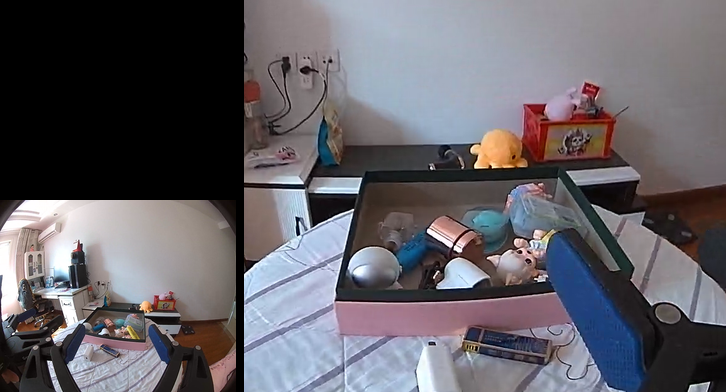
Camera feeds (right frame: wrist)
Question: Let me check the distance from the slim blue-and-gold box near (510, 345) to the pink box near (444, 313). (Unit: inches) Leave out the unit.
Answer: 2.6

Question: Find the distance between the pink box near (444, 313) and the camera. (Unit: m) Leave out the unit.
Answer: 0.335

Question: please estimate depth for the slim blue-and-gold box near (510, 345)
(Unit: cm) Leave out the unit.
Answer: 33.2

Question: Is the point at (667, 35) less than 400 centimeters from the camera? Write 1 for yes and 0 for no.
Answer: 1

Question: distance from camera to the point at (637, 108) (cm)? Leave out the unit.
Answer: 168.8

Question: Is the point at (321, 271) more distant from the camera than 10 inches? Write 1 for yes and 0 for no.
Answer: 1

